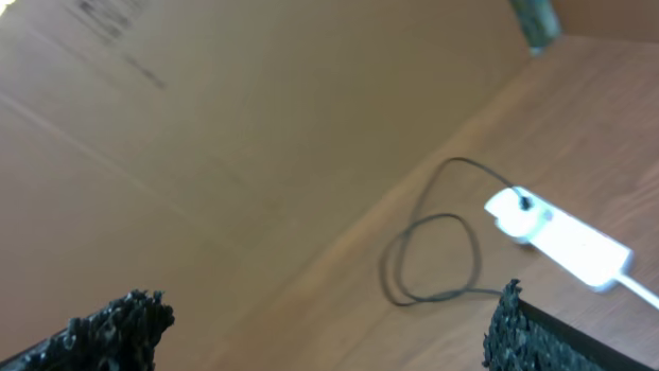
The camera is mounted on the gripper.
### how about the spot at (484, 24), is it farther than 1 meter from the camera
no

### how about the spot at (628, 36), is it farther than 1 meter from the camera
no

### how about the spot at (227, 16), is it farther than 1 meter from the camera
no

### how about the spot at (14, 38), is it farther than 1.2 meters from the camera
no

### how about the spot at (211, 154), is it farther than 1 meter from the camera
no

### how about the spot at (148, 39), is it farther than 0.3 meters from the camera
yes

### the depth at the spot at (275, 241)? Answer in a sentence.
The spot at (275, 241) sits about 0.835 meters away.

